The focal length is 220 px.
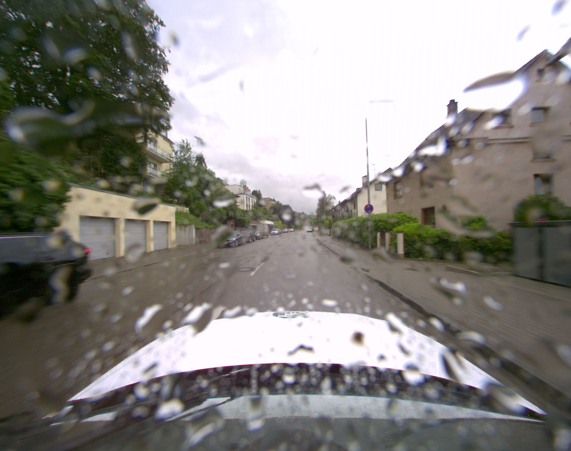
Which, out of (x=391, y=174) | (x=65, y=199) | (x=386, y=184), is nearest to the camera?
(x=65, y=199)

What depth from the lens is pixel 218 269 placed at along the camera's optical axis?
8621 mm

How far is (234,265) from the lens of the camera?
9505 mm

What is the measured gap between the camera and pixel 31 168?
8.16m

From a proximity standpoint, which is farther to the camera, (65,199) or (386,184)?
(386,184)

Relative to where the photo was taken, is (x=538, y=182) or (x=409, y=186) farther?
(x=409, y=186)

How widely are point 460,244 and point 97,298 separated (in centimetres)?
1427

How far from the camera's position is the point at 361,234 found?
1603cm

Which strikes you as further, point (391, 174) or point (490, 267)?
point (391, 174)

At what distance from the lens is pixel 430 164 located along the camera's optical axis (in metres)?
15.9

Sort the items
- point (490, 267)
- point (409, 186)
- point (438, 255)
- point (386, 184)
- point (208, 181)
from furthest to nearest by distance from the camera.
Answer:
point (208, 181) > point (386, 184) > point (409, 186) > point (438, 255) > point (490, 267)

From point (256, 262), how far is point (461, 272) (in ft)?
24.0

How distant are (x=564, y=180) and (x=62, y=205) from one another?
25.6 m

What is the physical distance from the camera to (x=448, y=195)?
45.3ft

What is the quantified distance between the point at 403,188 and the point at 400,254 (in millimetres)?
11544

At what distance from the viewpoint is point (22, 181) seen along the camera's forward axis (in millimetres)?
7820

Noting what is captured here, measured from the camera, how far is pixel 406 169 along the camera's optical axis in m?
19.0

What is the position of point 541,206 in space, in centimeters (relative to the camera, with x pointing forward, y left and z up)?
(1051, -1208, 89)

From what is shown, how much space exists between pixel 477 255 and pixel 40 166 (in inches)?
740

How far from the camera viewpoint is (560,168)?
41.8ft

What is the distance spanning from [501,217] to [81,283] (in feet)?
63.1

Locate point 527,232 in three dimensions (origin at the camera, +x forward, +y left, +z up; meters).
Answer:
(5.37, -5.84, -0.18)

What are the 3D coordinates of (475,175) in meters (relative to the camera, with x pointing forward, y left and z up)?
(13.07, -11.13, 2.87)
